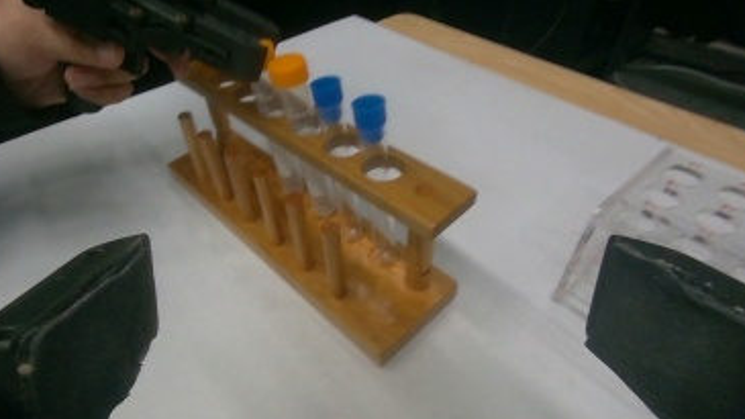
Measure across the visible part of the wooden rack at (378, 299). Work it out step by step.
Physical size: about 20.6 cm
Edge pixels: (189, 152), (454, 291)
Apparent size = sqrt((454 - 189)^2 + (291 - 152)^2) = 299 px
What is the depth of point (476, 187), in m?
0.343
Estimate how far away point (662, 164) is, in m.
0.239
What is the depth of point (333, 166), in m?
0.235
